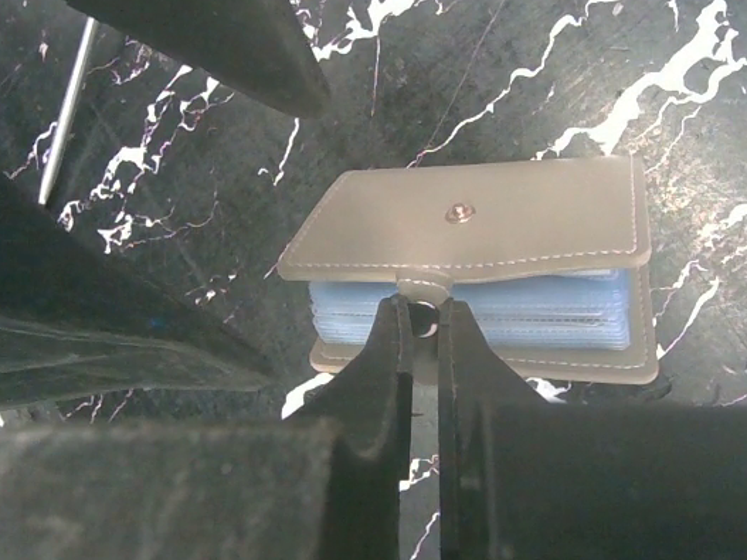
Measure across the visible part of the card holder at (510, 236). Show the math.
Actual size ≈ 9.4 cm
Edge pixels: (310, 287), (646, 269)
Size in the image = √((646 − 310)² + (287 − 269)²) = 336 px
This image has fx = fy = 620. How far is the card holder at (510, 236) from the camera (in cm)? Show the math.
Distance = focal length × actual size / size in the image = 620 × 9.4 / 336 = 17.3 cm
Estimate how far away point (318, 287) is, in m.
0.180
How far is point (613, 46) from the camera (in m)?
0.217
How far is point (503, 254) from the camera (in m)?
0.162
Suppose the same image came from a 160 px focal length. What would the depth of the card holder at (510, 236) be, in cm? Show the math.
Distance = focal length × actual size / size in the image = 160 × 9.4 / 336 = 4.5 cm
